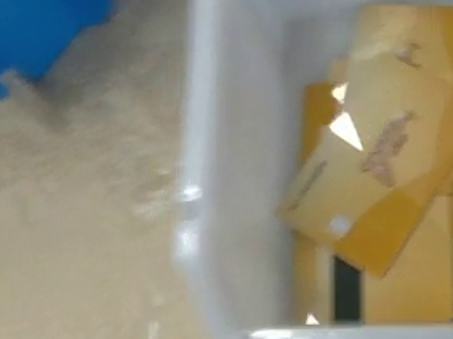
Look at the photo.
Operator: need width of the sleeved tan-orange card at <381, 162>
Give it in m. Digits only.
Robot: 0.055
Operator: Say the depth of the sleeved tan-orange card at <381, 162>. Give it in m. Digits only.
Robot: 0.291
Operator: How long is the sleeved tan-orange card at <381, 162>, measured along its longest visible side in m? Digits only.
Robot: 0.084
